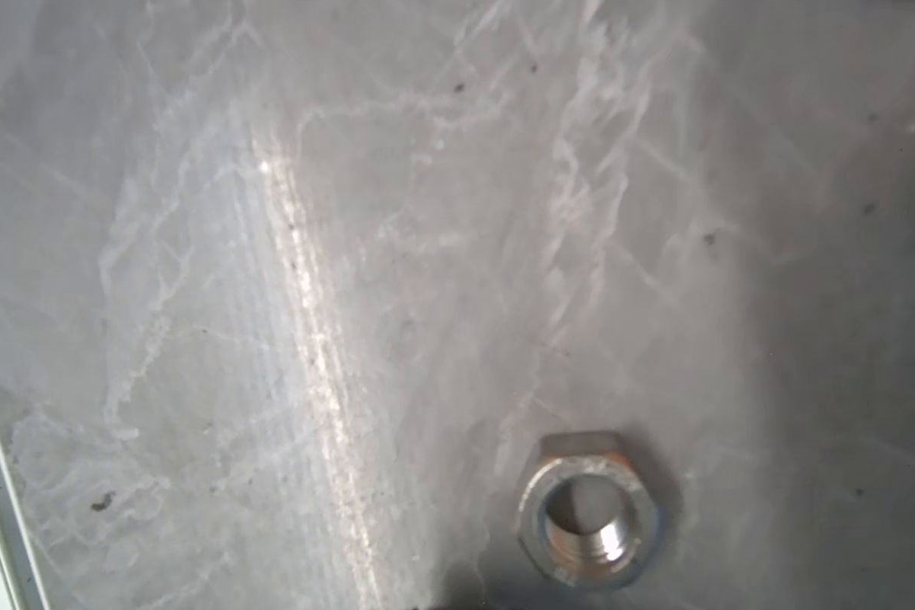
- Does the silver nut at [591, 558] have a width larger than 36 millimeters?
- nope
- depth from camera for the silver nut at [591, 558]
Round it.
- 4 inches
